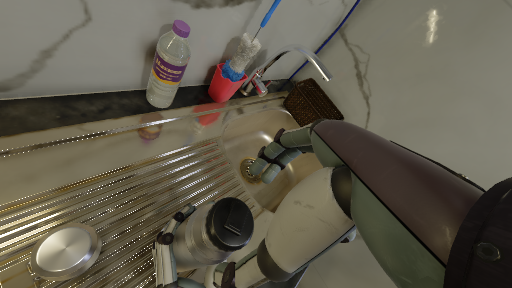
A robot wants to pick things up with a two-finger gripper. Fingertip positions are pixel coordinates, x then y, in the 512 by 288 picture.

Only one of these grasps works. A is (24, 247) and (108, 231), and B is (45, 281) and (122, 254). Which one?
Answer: A

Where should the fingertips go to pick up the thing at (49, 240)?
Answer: [[29, 286], [101, 223]]

